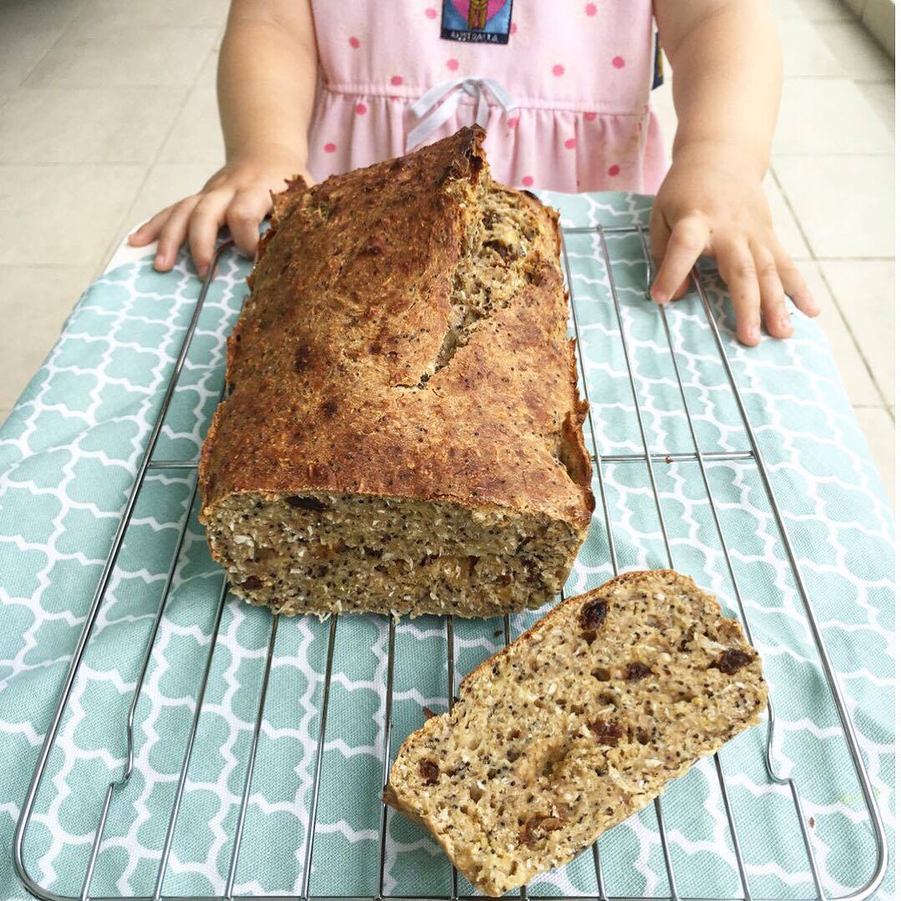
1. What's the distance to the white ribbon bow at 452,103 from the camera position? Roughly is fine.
60 cm
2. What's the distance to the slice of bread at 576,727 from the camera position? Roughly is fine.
40 cm
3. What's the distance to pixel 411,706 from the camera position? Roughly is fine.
42 cm
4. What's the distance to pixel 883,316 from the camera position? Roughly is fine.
81 cm
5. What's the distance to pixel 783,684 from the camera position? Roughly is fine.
42 cm
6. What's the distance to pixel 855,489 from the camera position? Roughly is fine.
47 cm
